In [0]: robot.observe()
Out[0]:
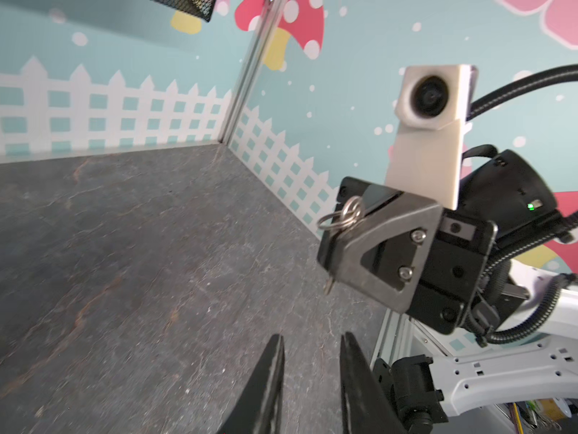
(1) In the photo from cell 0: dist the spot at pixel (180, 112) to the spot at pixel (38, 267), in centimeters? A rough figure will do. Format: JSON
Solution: {"result_cm": 46}
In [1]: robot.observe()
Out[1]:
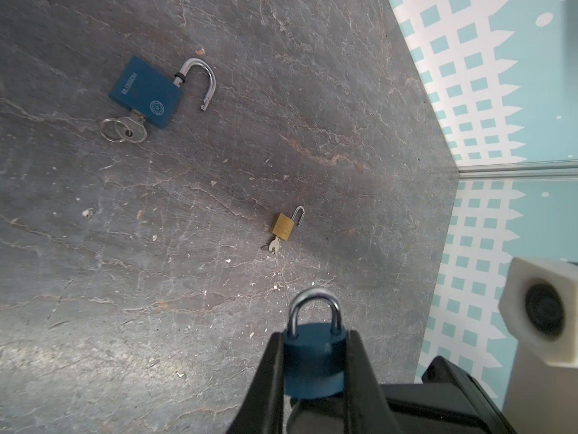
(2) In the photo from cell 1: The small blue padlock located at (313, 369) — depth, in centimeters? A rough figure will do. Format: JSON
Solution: {"result_cm": 7}
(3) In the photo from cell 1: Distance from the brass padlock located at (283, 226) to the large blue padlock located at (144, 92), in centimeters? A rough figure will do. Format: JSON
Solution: {"result_cm": 17}
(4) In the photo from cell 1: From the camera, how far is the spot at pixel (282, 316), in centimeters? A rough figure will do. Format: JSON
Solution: {"result_cm": 31}
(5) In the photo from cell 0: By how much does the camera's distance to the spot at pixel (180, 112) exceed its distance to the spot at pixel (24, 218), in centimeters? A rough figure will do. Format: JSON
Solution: {"result_cm": 27}
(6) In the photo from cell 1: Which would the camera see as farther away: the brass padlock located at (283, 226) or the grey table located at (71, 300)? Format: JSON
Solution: {"result": "brass padlock"}
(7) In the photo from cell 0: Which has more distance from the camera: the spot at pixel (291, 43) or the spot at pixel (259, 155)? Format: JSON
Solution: {"result": "spot at pixel (259, 155)"}
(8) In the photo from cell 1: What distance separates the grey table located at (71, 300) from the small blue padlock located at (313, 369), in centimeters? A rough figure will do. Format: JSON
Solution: {"result_cm": 20}
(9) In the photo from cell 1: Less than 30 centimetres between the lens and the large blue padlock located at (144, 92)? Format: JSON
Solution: {"result": true}
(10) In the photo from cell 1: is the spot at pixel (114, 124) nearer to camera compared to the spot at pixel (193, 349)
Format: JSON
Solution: {"result": true}
